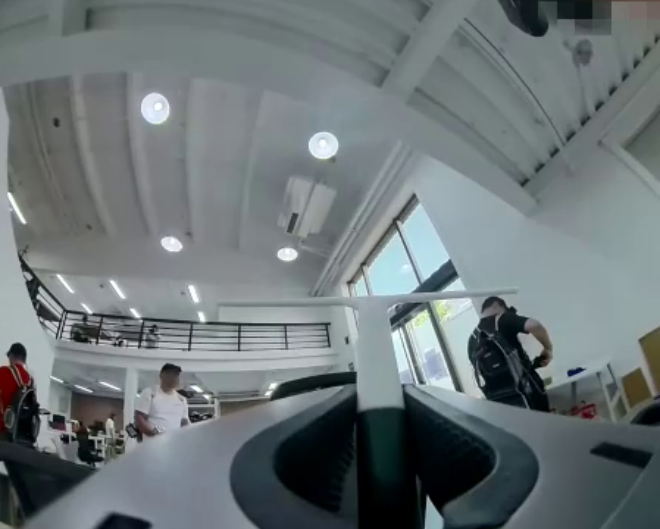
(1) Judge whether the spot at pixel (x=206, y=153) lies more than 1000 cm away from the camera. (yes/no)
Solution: No.
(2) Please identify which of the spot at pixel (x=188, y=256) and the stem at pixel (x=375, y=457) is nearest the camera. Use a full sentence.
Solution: The spot at pixel (x=188, y=256) and the stem at pixel (x=375, y=457) differ in depth, and the closer of them is the stem at pixel (x=375, y=457).
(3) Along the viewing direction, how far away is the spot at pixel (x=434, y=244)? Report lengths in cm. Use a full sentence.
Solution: The spot at pixel (x=434, y=244) has a depth from the camera of 356.2 cm.
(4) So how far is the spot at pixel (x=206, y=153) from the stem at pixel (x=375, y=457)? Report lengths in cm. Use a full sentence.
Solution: Between the spot at pixel (x=206, y=153) and the stem at pixel (x=375, y=457), the distance is 566.5 cm.
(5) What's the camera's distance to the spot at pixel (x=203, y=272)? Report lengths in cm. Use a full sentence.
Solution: Along the camera's viewing axis, the spot at pixel (x=203, y=272) is 601.5 cm out.
